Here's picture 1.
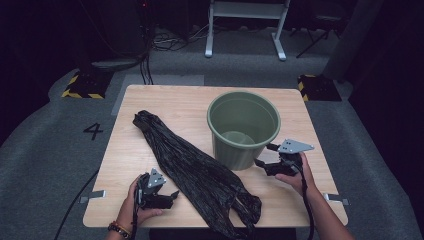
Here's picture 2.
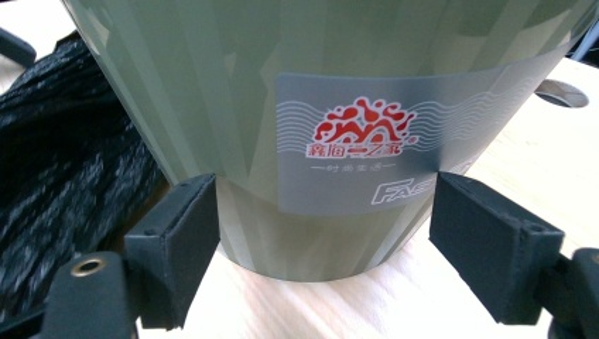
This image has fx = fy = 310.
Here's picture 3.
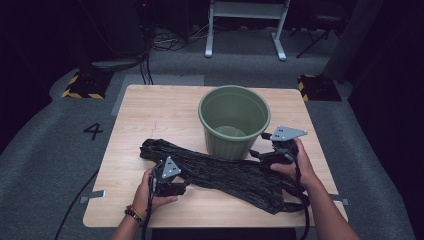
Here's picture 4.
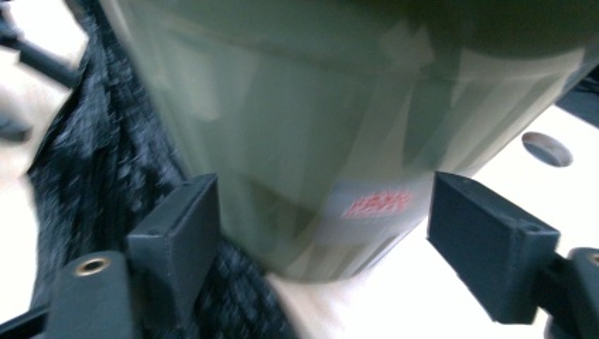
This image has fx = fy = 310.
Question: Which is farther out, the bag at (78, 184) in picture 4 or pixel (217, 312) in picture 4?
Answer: The bag at (78, 184) in picture 4.

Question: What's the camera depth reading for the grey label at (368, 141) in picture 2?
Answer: ~8.8 centimeters.

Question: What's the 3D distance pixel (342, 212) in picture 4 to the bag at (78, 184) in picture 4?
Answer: ~20.9 centimeters.

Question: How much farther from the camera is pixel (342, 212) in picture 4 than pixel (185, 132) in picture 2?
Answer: 3.5 centimeters.

